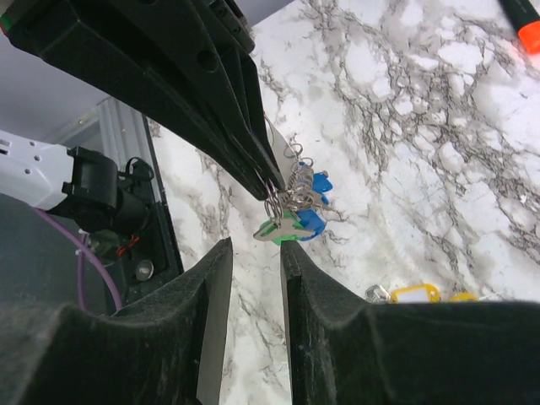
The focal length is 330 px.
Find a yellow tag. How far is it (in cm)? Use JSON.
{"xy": [424, 293], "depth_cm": 34.3}
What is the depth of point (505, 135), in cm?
37.0
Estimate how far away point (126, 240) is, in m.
0.497
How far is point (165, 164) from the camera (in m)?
0.535
